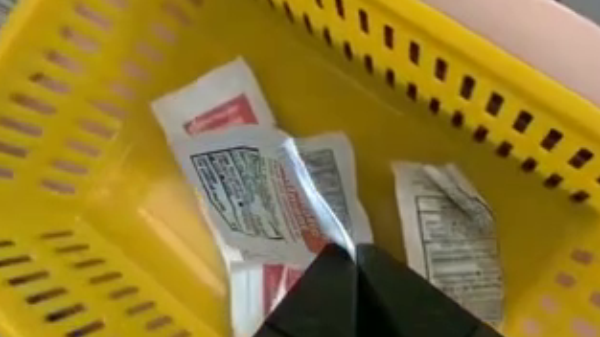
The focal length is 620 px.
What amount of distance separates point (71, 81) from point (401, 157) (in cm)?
9.3

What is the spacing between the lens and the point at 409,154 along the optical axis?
0.172m

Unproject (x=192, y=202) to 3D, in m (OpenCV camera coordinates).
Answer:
(-0.033, 0.010, 0.189)

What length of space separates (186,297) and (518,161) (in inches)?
4.05

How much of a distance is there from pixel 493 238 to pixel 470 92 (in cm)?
4.2

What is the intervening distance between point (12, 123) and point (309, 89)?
8.1 centimetres

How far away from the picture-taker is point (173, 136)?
18.8 cm

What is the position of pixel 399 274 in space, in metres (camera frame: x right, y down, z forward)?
(0.015, 0.015, 0.090)

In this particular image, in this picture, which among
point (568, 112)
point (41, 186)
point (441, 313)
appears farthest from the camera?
point (41, 186)

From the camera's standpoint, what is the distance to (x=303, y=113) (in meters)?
0.181

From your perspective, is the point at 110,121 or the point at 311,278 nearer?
the point at 311,278

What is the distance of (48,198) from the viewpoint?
7.30 inches

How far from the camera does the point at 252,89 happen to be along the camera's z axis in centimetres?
18.2

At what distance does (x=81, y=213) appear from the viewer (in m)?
0.195

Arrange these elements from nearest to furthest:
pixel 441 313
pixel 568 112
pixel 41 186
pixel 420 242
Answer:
pixel 441 313, pixel 568 112, pixel 420 242, pixel 41 186

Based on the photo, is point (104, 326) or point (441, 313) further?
point (104, 326)

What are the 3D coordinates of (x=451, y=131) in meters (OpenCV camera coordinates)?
(0.041, -0.010, 0.168)

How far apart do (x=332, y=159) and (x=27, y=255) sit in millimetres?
86

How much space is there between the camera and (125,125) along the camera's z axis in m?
0.193

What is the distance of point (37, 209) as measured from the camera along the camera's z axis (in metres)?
0.182

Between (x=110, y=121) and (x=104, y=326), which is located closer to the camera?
(x=104, y=326)

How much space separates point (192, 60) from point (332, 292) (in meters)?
0.125

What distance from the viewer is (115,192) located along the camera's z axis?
0.640ft
